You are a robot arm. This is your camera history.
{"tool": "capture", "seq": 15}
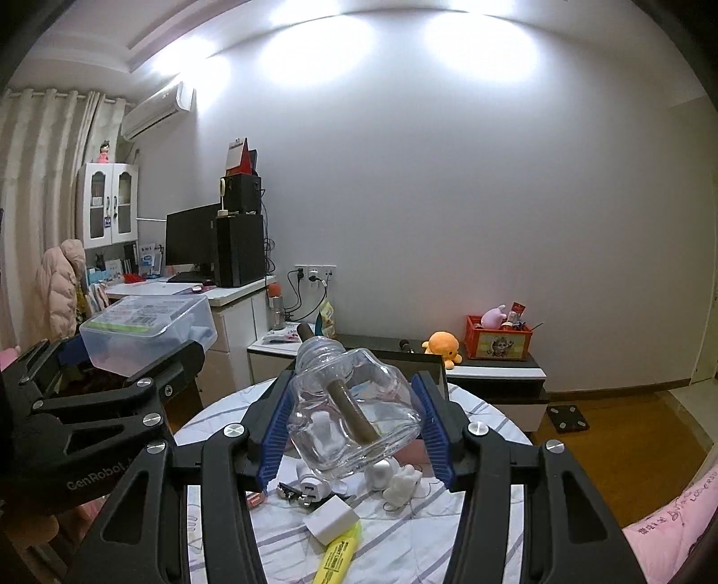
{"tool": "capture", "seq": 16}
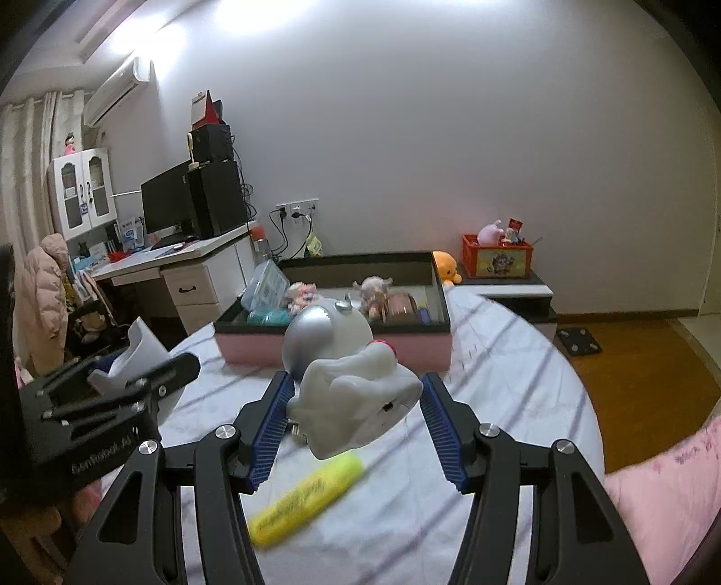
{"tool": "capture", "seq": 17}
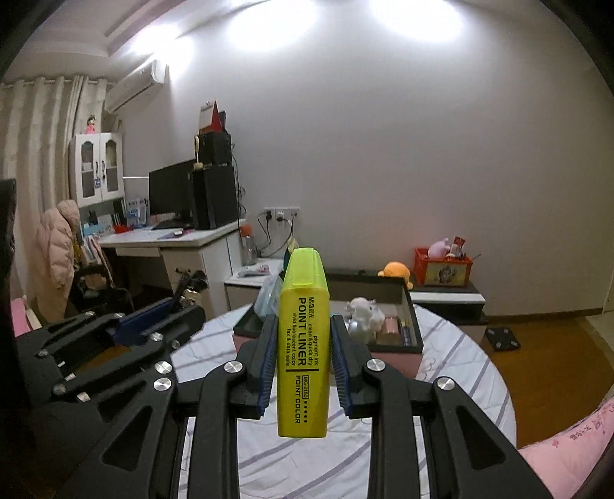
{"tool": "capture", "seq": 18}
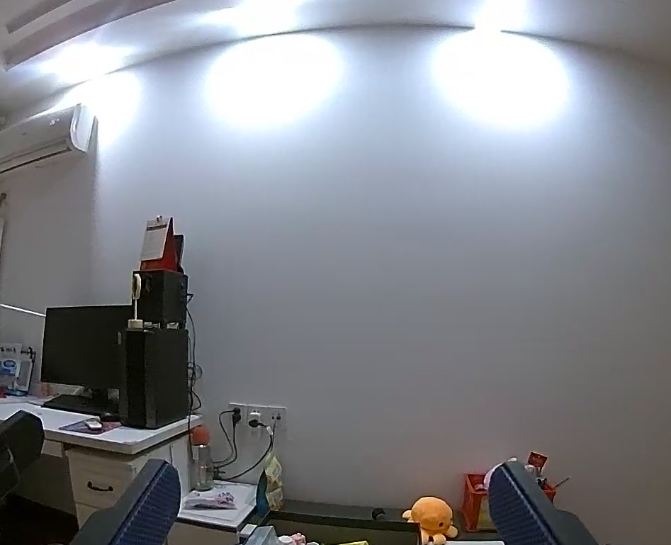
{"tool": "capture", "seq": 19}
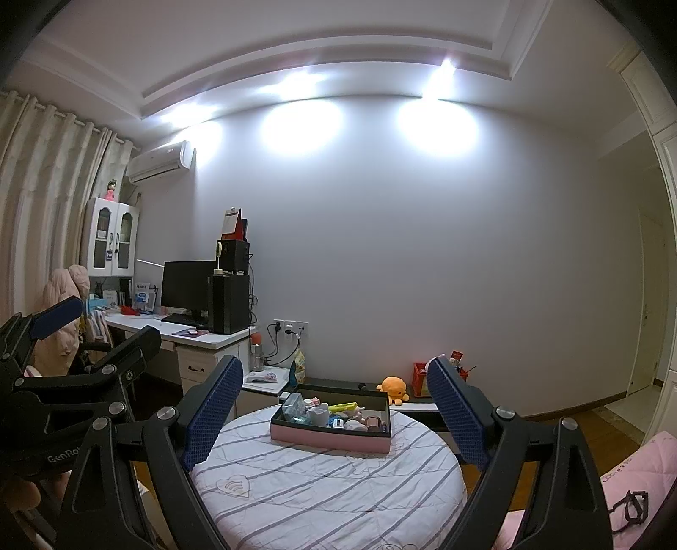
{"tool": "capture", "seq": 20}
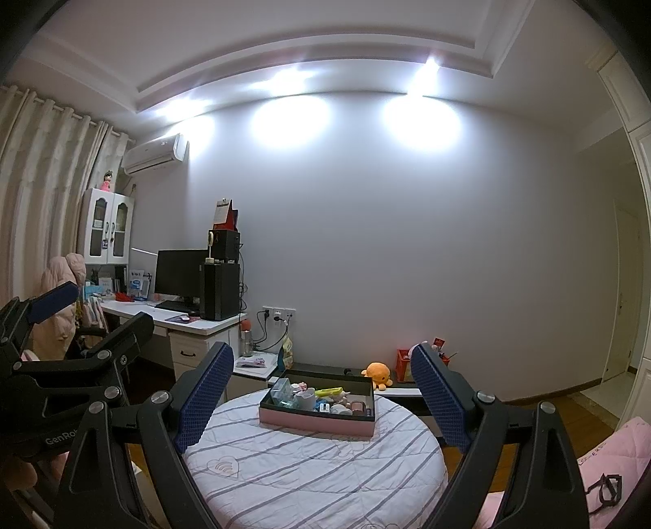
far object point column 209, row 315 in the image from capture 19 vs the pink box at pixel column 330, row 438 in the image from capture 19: Point column 209, row 315 in the image from capture 19
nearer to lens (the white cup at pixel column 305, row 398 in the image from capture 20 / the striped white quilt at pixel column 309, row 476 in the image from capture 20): The striped white quilt
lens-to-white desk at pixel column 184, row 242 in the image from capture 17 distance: 1.11 m
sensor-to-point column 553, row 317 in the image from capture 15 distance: 1.31 m
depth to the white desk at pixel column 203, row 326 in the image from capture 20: 1.32 m
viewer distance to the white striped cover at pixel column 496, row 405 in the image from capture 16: 0.22 m
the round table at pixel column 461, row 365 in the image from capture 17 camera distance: 0.28 m
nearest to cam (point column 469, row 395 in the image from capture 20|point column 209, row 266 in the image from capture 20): Point column 469, row 395 in the image from capture 20
